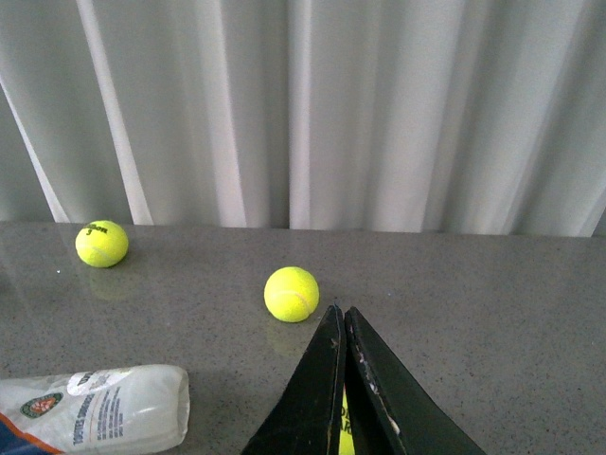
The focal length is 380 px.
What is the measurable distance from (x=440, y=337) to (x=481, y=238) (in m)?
0.284

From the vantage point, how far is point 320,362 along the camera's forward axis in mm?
76

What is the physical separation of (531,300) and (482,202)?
0.671ft

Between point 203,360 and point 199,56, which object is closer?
point 203,360

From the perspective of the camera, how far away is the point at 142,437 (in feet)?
0.933

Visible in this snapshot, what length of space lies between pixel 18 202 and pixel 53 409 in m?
0.552

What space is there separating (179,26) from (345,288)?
1.436ft

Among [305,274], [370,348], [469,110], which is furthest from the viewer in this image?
[469,110]

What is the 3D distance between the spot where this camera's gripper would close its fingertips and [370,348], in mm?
21

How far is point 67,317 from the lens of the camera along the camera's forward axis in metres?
0.483

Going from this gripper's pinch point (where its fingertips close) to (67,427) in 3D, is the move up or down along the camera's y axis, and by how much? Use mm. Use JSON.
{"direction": "down", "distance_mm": 126}

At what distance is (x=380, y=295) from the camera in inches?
20.89

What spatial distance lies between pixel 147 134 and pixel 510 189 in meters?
0.602

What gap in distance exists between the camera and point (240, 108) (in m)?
0.561

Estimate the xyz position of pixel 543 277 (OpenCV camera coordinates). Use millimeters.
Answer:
(369, 69, 572)

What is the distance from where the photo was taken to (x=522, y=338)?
463 mm

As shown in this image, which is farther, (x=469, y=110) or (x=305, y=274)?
(x=469, y=110)

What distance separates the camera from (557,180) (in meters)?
0.653

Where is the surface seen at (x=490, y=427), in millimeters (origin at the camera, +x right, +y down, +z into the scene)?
(181, 189, 359)

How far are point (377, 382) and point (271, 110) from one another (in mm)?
574

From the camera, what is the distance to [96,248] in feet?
1.780

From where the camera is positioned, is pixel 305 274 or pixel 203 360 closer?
pixel 203 360

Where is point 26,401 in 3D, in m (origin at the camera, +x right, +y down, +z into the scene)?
(-0.226, 0.139, 0.306)

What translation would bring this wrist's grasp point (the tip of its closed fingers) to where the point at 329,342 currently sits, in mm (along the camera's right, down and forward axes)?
(-2, 1, -19)

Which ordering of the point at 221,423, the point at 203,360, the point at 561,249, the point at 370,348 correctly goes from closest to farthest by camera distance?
the point at 370,348
the point at 221,423
the point at 203,360
the point at 561,249

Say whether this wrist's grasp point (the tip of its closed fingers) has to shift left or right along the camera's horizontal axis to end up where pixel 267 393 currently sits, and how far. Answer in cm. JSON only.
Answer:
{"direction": "left", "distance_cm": 4.5}

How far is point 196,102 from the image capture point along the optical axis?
58.7cm
